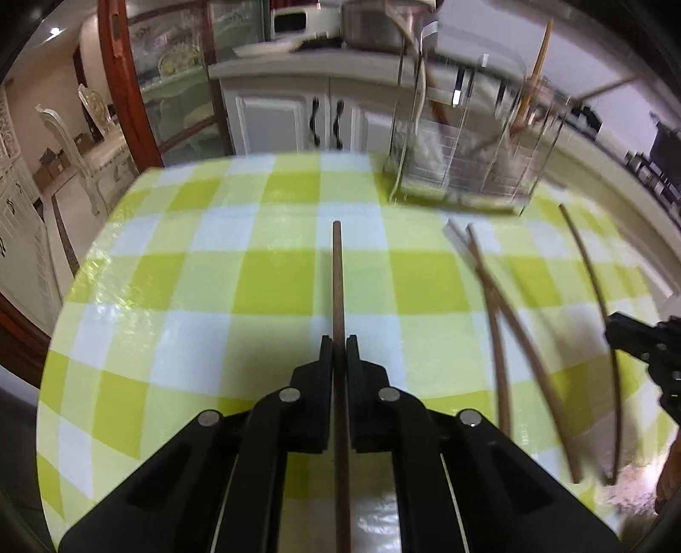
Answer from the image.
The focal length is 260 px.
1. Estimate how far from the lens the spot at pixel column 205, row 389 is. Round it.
14 cm from the camera.
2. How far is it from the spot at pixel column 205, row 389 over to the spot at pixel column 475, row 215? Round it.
About 28 cm apart.
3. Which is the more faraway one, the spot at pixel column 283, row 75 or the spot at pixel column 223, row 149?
The spot at pixel column 223, row 149 is the more distant one.
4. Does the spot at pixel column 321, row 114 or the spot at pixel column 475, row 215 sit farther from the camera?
The spot at pixel column 321, row 114 is the more distant one.
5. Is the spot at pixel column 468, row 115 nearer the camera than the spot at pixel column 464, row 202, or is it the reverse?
the spot at pixel column 468, row 115
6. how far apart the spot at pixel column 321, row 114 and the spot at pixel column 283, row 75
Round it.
~14 cm
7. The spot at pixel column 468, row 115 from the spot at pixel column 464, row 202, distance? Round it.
It's about 8 cm.
